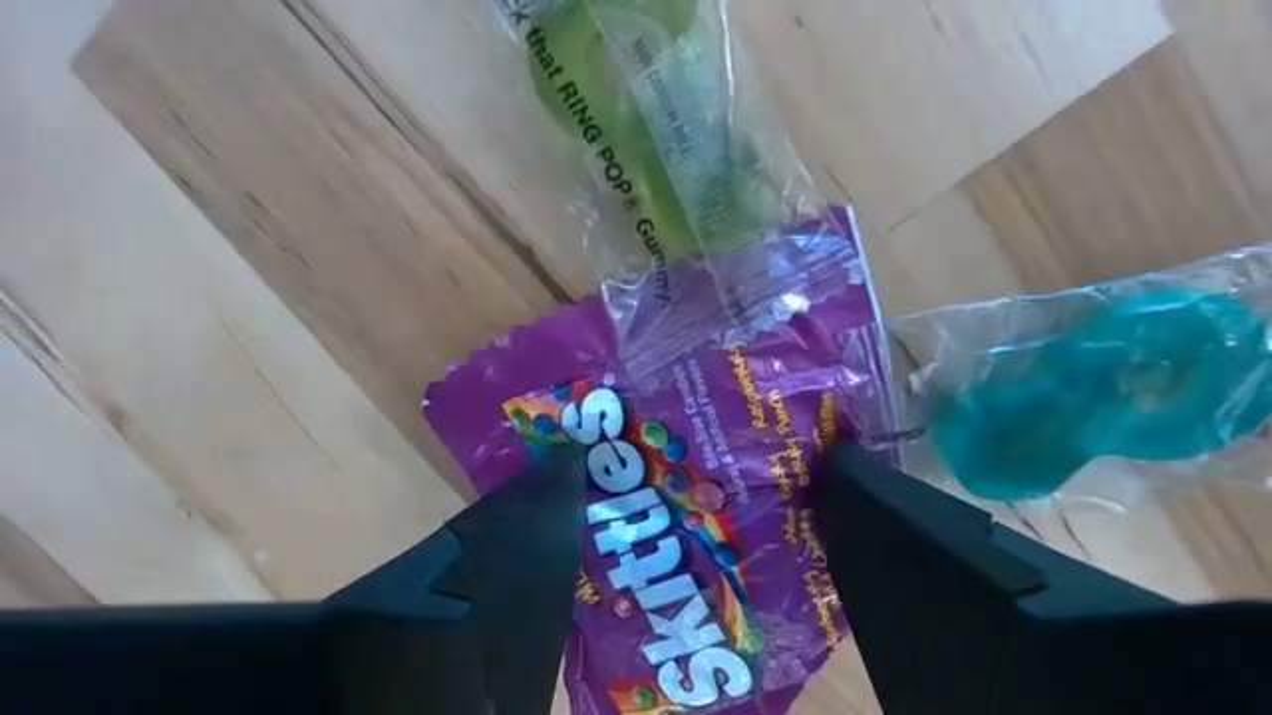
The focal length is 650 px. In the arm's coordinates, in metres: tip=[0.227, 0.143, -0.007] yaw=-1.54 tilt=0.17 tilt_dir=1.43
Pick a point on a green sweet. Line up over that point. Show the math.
Green sweet: pixel (656, 100)
Spot straight below the gripper: (710, 467)
Error right in the picture ~ -0.009 m
Error up in the picture ~ 0.057 m
Picture right, in the arm's axes = (cos(yaw), sin(yaw)) = (cos(-1.54), sin(-1.54)) = (0.031, -1.000)
Picture up, in the arm's axes = (-sin(yaw), cos(yaw)) = (1.000, 0.031)
Move = error right * picture right + error up * picture up = -0.009 * (0.031, -1.000) + 0.057 * (1.000, 0.031) = (0.057, 0.011) m
New position = tip + move = (0.227, 0.143) + (0.057, 0.011) = (0.284, 0.154) m
Length of the move = sqrt(0.057**2 + 0.011**2) = 0.058 m
Lined up before moving (within 0.02 m)? 0.058 >= 0.02, so no
